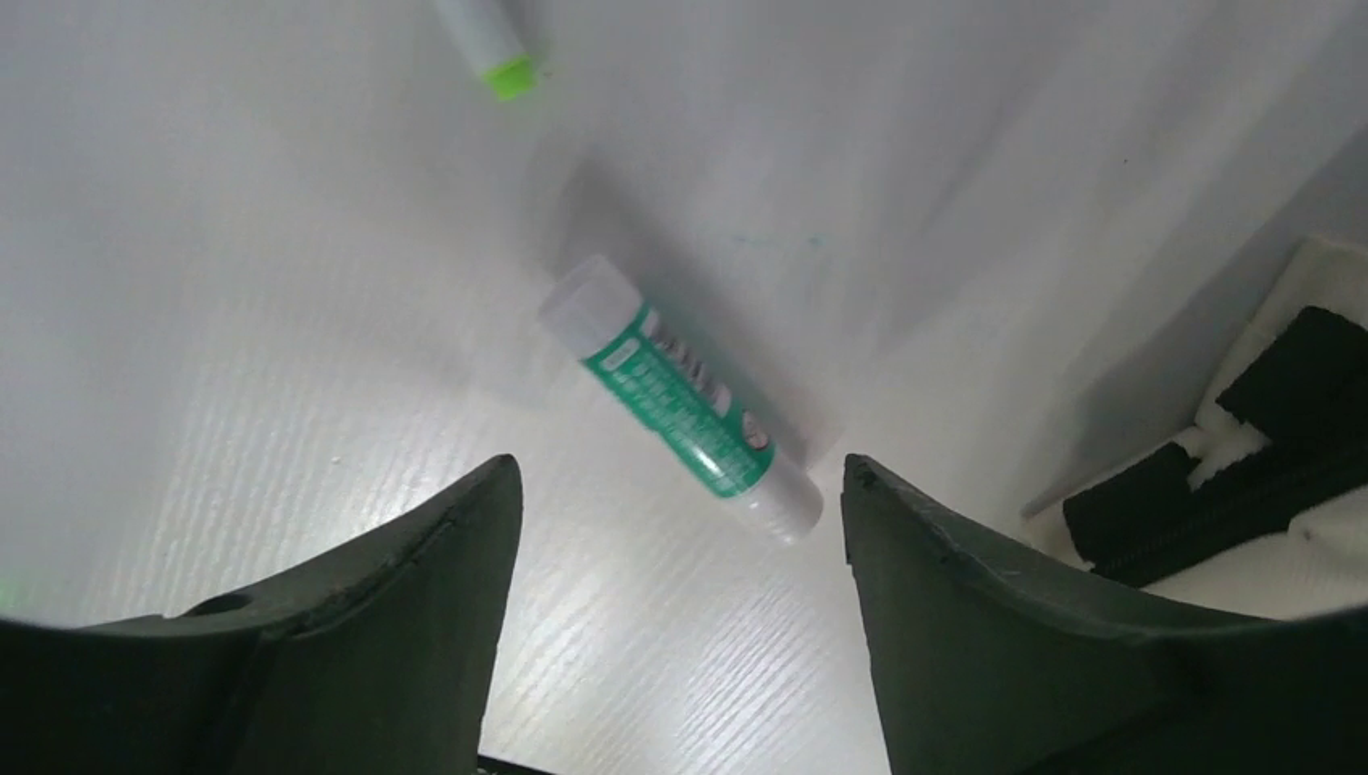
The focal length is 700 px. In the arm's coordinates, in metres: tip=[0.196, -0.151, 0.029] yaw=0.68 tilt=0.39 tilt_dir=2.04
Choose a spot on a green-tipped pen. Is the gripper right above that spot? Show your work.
Green-tipped pen: pixel (492, 37)
Spot straight below the gripper: (678, 460)
Error right in the picture ≈ -0.032 m
Error up in the picture ≈ 0.083 m
Picture right, in the arm's axes = (cos(yaw), sin(yaw)) = (cos(0.68), sin(0.68)) = (0.778, 0.629)
Picture up, in the arm's axes = (-sin(yaw), cos(yaw)) = (-0.629, 0.778)
Move = error right × picture right + error up × picture up = -0.032 × (0.778, 0.629) + 0.083 × (-0.629, 0.778) = (-0.077, 0.044) m
Target = tip + move = (0.196, -0.151) + (-0.077, 0.044) = (0.119, -0.107) m
Distance to move = √((-0.077)² + 0.044²) = 0.089 m
Lined up (within 0.02 m)? 0.089 ≥ 0.02, so no
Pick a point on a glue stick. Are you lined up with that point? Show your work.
Glue stick: pixel (688, 404)
Spot straight below the gripper: (678, 460)
Error right in the picture ≈ 0.003 m
Error up in the picture ≈ 0.015 m
Picture right, in the arm's axes = (cos(yaw), sin(yaw)) = (cos(0.68), sin(0.68)) = (0.778, 0.629)
Picture up, in the arm's axes = (-sin(yaw), cos(yaw)) = (-0.629, 0.778)
Move = error right × picture right + error up × picture up = 0.003 × (0.778, 0.629) + 0.015 × (-0.629, 0.778) = (-0.007, 0.014) m
Target = tip + move = (0.196, -0.151) + (-0.007, 0.014) = (0.189, -0.137) m
Distance to move = √((-0.007)² + 0.014²) = 0.016 m
Lined up (within 0.02 m)? 0.016 < 0.02, so yes
